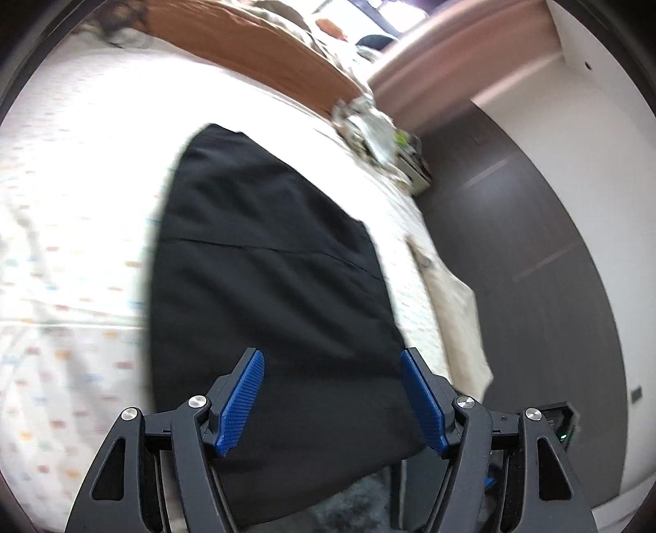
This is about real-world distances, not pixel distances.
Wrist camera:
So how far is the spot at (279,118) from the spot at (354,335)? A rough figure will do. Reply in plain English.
They're about 19 inches apart.
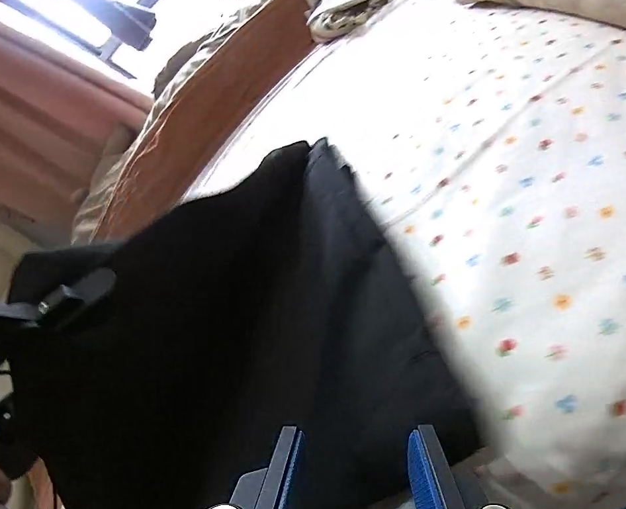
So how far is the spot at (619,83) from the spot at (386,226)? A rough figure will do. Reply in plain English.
They're about 7 inches apart.
